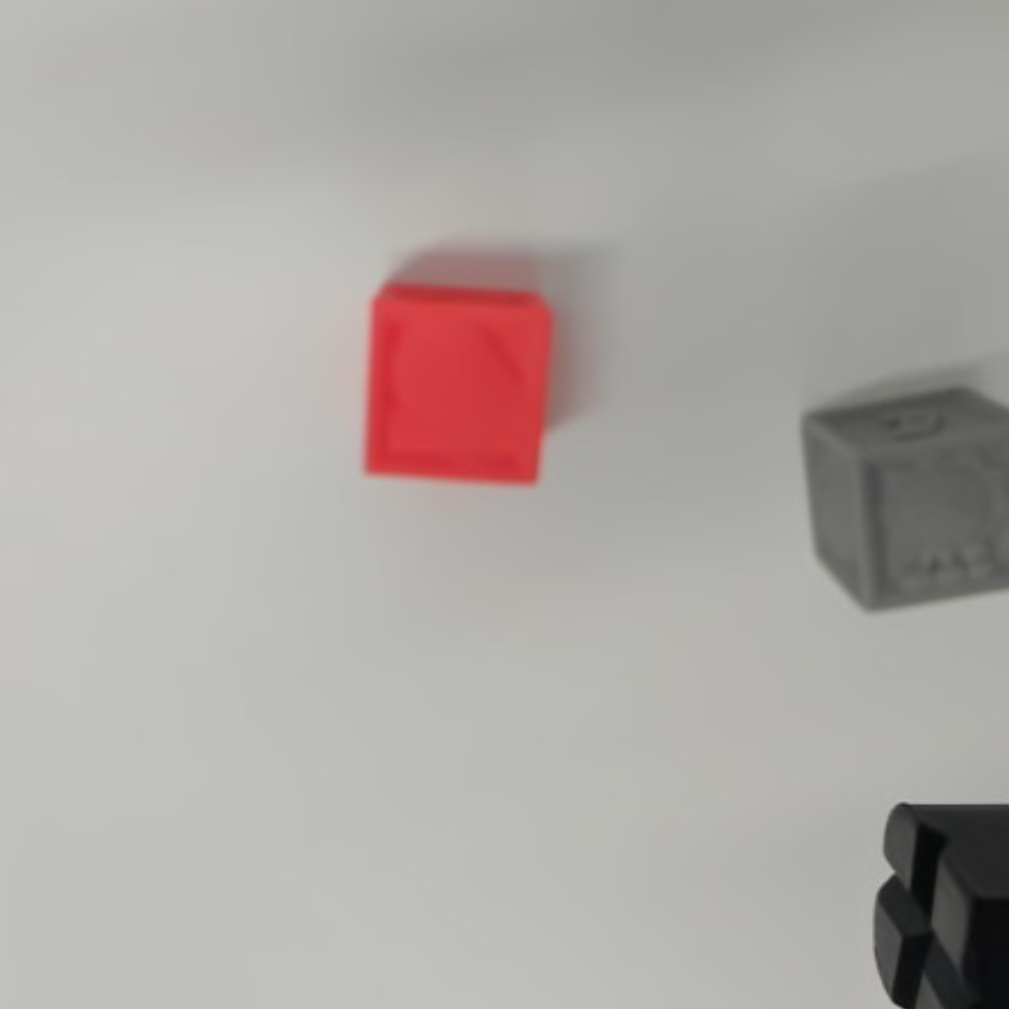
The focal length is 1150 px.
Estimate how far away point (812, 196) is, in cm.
38.0
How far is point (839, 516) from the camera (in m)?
0.38
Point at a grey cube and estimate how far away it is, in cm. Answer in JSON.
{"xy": [923, 480], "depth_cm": 35.6}
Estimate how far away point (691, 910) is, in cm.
46.0
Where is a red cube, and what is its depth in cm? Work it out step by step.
Position in the image: (460, 355)
Edge pixels: (371, 378), (546, 390)
Size in pixels = sqrt((546 - 371)^2 + (390 - 378)^2) = 175 px
Real size ≈ 5.3 cm
Depth = focal length * real size / size in pixels = 1150 * 5.3 / 175 = 34.8 cm
